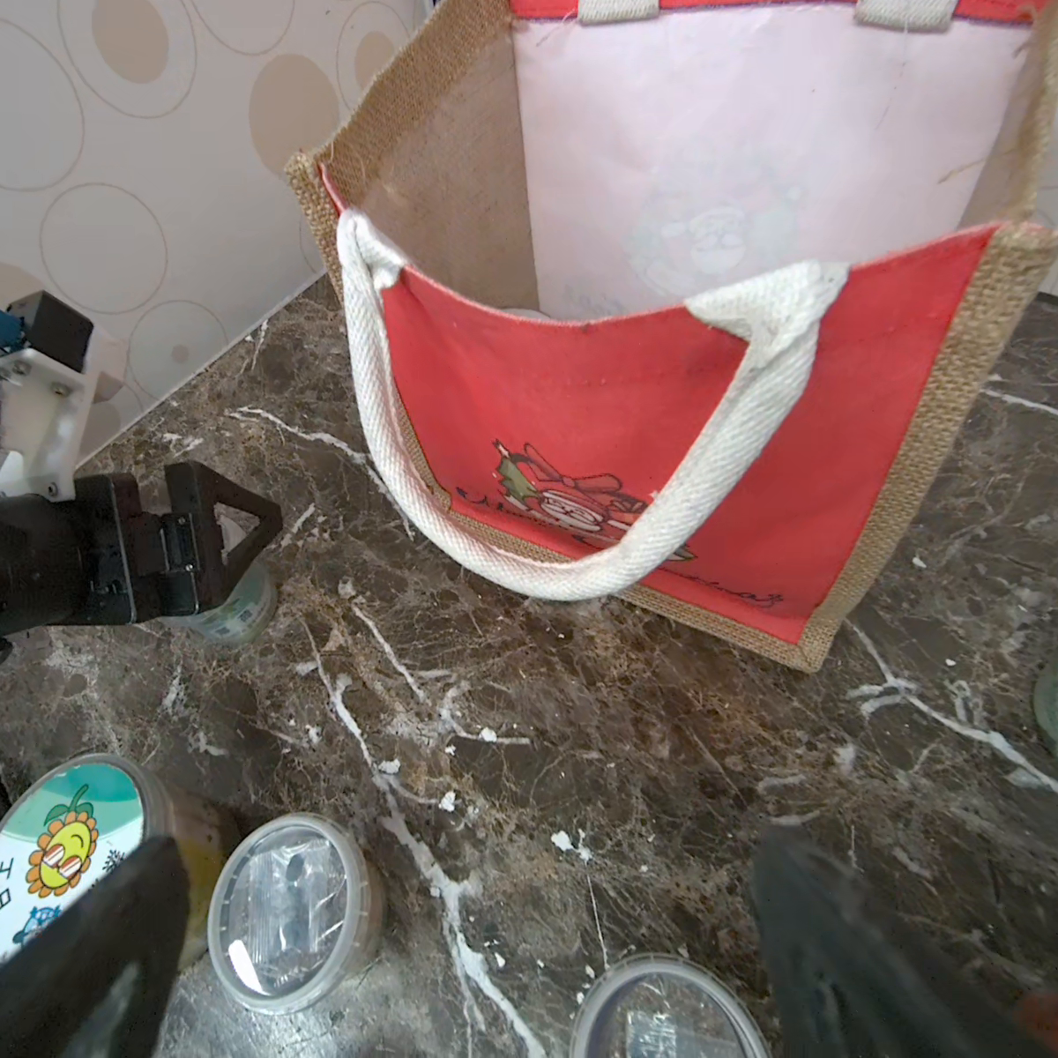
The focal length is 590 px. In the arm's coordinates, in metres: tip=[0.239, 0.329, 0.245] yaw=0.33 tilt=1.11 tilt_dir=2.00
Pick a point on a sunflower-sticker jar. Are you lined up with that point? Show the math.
Sunflower-sticker jar: pixel (66, 852)
Spot straight below the gripper: (568, 951)
Gap right in the picture ~ -0.211 m
Gap up in the picture ~ 0.030 m
Picture right, in the arm's axes = (cos(yaw), sin(yaw)) = (cos(0.33), sin(0.33)) = (0.946, 0.324)
Picture up, in the arm's axes = (-sin(yaw), cos(yaw)) = (-0.324, 0.946)
Move = gap right * picture right + gap up * picture up = -0.211 * (0.946, 0.324) + 0.030 * (-0.324, 0.946) = (-0.209, -0.040) m
Target = tip + move = (0.239, 0.329) + (-0.209, -0.040) = (0.030, 0.289) m
Distance to move = sqrt((-0.209)**2 + (-0.040)**2) = 0.213 m
Lined up (within 0.02 m)? 0.213 >= 0.02, so no
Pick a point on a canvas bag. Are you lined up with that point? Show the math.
Canvas bag: pixel (679, 439)
Spot straight below the gripper: (568, 951)
Gap right in the picture ~ 0.060 m
Gap up in the picture ~ 0.122 m
Picture right, in the arm's axes = (cos(yaw), sin(yaw)) = (cos(0.33), sin(0.33)) = (0.946, 0.324)
Picture up, in the arm's axes = (-sin(yaw), cos(yaw)) = (-0.324, 0.946)
Move = gap right * picture right + gap up * picture up = 0.060 * (0.946, 0.324) + 0.122 * (-0.324, 0.946) = (0.017, 0.135) m
Target = tip + move = (0.239, 0.329) + (0.017, 0.135) = (0.256, 0.464) m
Distance to move = sqrt(0.017**2 + 0.135**2) = 0.136 m
Lined up (within 0.02 m)? 0.136 >= 0.02, so no
